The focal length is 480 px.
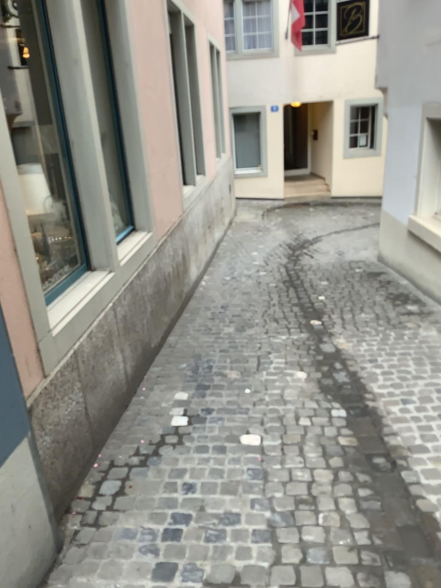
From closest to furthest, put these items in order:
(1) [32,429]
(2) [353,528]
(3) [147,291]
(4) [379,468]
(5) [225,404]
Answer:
(1) [32,429] → (2) [353,528] → (4) [379,468] → (5) [225,404] → (3) [147,291]

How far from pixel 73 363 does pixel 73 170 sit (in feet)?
3.91

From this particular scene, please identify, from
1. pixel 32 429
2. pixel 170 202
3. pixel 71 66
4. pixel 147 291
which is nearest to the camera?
pixel 32 429

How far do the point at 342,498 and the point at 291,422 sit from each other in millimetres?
694

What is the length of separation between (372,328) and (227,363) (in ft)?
4.53

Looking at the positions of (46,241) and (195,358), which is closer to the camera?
(46,241)

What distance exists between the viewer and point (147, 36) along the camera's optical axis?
404 centimetres

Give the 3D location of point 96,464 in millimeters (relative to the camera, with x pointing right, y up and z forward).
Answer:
(-655, -939, 2557)

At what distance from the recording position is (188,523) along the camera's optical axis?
83.0 inches

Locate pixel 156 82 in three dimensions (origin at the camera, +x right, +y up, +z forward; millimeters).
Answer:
(-574, 1857, 4355)

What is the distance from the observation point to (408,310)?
4555mm

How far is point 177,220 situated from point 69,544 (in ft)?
11.0

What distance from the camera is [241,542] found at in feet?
6.53

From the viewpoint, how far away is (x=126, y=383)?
324 centimetres

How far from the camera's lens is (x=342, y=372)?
3518mm

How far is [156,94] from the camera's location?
435cm

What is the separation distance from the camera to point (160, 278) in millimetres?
4188

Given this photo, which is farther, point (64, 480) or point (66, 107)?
point (66, 107)

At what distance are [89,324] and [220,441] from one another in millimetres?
984

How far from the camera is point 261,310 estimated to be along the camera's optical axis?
4.88m

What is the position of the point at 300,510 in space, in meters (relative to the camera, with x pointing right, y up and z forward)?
(0.37, -1.00, 2.16)

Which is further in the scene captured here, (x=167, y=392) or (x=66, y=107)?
(x=167, y=392)

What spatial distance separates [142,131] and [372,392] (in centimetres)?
267
